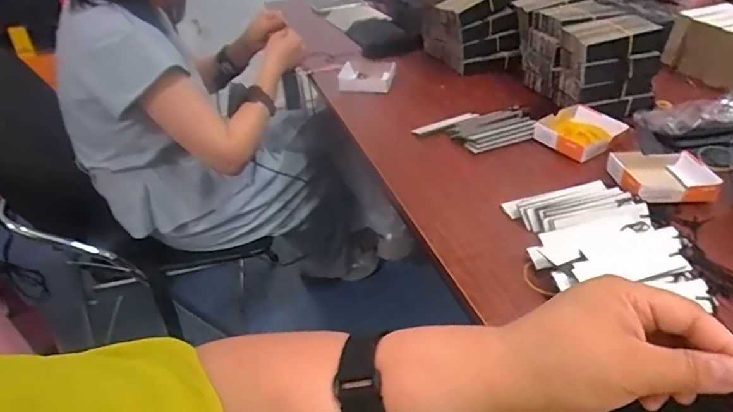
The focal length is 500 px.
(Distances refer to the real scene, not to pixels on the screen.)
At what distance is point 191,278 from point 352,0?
35.27 inches

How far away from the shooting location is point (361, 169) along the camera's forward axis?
46.29 inches

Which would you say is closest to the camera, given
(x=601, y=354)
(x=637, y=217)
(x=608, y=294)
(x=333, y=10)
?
(x=601, y=354)

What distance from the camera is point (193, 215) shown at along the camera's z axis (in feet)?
3.17

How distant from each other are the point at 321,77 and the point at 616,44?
0.58 metres

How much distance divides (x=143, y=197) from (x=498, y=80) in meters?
0.73

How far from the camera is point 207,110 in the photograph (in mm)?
831

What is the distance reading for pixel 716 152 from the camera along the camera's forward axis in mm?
781

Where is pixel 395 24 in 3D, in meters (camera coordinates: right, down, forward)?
(0.076, -0.469, 1.306)

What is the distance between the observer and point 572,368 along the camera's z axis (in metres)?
0.25

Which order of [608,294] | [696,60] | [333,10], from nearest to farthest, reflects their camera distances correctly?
[608,294] → [696,60] → [333,10]

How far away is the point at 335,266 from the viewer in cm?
149.5

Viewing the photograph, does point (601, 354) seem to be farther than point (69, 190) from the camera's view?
No

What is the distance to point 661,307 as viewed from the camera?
271 mm

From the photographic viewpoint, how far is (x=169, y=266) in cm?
101.1

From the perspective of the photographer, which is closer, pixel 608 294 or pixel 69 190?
pixel 608 294

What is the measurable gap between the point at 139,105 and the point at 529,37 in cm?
73.4

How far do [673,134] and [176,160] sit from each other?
82.5 centimetres

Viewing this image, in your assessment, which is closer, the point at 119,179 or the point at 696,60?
the point at 119,179

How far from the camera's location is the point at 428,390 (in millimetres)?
281

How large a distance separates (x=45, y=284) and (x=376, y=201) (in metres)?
0.75

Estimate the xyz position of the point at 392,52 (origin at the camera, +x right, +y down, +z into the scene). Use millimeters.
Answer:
(61, -365, 1196)

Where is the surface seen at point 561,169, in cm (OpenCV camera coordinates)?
(30.0, -5.6, 77.4)
